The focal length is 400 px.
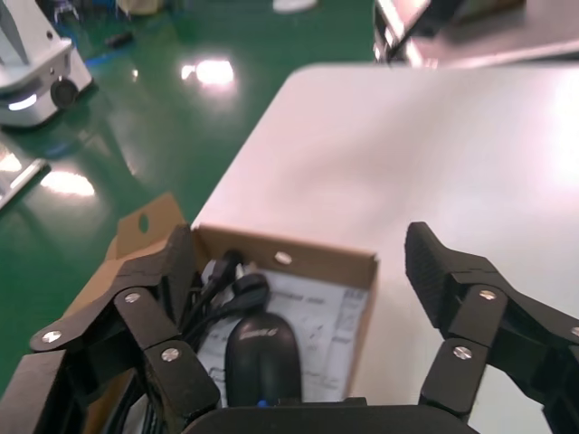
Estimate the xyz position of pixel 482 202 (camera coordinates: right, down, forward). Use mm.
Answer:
(202, -16, 419)

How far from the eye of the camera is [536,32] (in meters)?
1.173

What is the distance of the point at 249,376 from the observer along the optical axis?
297mm

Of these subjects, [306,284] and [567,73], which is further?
[567,73]

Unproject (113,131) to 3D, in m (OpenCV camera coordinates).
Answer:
(-0.969, -0.471, 2.128)

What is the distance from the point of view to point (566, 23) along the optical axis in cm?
118.7

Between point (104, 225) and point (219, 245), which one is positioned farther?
point (104, 225)

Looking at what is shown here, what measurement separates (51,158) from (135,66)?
1011 mm

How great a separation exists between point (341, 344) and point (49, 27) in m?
2.723

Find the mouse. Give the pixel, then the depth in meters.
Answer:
(261,349), 0.307 meters

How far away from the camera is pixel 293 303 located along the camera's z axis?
0.371 m

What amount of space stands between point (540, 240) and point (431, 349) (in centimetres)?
15.9

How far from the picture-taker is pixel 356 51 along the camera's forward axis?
2416 millimetres

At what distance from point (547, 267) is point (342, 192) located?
209 mm

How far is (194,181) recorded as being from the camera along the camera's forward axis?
177.0cm

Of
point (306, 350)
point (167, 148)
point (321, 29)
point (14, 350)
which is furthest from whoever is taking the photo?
point (321, 29)

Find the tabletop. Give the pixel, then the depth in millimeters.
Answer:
[479,163], 459 millimeters

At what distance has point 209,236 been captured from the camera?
39.0 cm

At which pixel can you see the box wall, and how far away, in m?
[288, 257], 0.373 m

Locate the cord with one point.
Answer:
(224, 277)

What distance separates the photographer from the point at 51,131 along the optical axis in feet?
7.210
